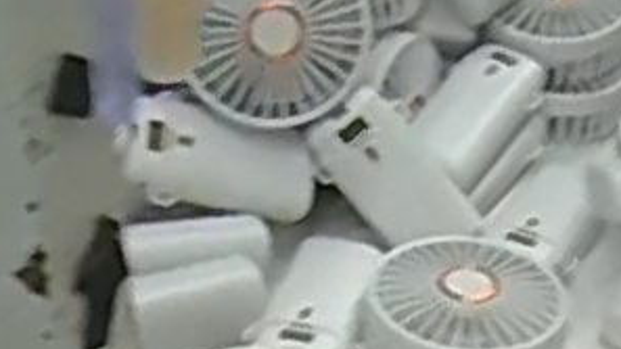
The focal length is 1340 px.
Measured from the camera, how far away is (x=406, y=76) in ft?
2.206

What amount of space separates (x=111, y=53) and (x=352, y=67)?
29.2 cm

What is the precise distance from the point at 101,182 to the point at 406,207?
0.275m

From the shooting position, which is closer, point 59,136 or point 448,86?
point 59,136

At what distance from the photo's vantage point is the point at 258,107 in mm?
606

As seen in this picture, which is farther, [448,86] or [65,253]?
[448,86]

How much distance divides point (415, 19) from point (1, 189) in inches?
14.58

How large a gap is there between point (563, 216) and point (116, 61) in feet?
1.218

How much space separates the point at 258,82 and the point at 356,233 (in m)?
0.090

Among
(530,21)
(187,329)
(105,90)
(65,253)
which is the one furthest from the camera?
(530,21)

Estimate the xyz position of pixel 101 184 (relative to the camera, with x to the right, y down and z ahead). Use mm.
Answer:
(-57, 3, 372)

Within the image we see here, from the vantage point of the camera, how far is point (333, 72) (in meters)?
0.611

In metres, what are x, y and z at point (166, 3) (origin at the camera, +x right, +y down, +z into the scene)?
(-0.036, -0.043, 0.339)

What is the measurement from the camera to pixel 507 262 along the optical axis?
0.600 meters

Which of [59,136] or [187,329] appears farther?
[187,329]

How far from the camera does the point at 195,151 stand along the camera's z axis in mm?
602

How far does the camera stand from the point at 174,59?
13.61 inches

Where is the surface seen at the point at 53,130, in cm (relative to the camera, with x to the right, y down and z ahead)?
(-6.4, -1.1, 34.4)

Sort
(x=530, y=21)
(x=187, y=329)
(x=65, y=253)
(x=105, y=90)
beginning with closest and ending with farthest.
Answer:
(x=105, y=90) → (x=65, y=253) → (x=187, y=329) → (x=530, y=21)

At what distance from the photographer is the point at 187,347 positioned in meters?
0.579

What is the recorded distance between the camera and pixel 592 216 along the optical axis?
63.2 cm

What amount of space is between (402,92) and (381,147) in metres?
0.053

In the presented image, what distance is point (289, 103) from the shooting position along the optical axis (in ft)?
1.991
